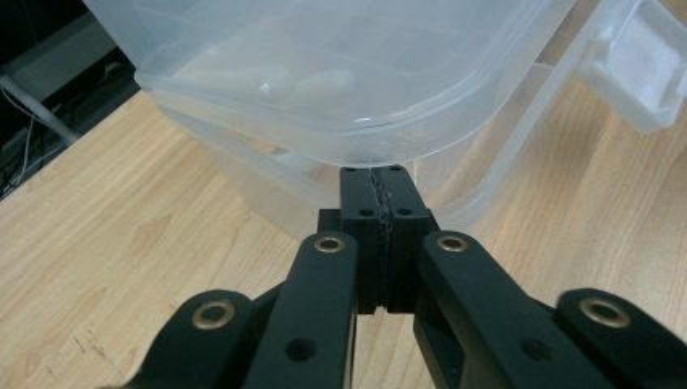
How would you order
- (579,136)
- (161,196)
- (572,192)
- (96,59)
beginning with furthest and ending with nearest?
1. (96,59)
2. (161,196)
3. (579,136)
4. (572,192)

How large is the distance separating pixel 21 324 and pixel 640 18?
0.43 metres

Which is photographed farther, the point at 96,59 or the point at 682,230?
the point at 96,59

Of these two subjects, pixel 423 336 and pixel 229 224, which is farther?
pixel 229 224

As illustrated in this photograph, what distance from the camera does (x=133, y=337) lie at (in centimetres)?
22.1

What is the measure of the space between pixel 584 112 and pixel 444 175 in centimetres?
11.0

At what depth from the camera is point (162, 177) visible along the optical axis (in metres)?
0.30

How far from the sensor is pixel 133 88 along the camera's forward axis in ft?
5.50

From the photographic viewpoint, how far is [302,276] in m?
0.07

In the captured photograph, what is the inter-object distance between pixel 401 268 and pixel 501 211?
0.16m

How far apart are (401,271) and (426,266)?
0.048ft

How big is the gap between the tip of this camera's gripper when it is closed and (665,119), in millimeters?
153

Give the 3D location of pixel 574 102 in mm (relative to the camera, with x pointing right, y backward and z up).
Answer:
(171, -258, 68)

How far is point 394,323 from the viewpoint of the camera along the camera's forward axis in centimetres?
19.5

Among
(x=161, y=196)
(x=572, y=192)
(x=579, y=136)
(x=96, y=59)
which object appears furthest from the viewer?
(x=96, y=59)

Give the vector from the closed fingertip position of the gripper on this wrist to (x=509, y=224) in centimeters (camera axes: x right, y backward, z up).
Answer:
(9.1, -10.2, -1.6)

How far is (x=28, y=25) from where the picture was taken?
137.3 centimetres

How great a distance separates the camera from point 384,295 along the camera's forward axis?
3.65 inches

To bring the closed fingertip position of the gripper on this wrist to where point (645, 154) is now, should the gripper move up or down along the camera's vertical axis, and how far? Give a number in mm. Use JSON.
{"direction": "up", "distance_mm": 27}

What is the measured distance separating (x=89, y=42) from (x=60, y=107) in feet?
1.70

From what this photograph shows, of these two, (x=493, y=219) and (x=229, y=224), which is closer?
(x=493, y=219)

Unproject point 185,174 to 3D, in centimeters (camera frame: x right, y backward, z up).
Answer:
(-13.5, -30.0, 1.8)

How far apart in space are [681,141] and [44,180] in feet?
1.69

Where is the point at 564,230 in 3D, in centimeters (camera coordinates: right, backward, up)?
(13.0, -20.5, -2.1)

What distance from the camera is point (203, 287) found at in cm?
23.2

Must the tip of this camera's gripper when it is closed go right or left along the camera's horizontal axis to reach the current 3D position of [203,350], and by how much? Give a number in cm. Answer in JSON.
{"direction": "left", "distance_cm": 3.1}

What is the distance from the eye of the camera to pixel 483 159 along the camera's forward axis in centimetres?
25.7
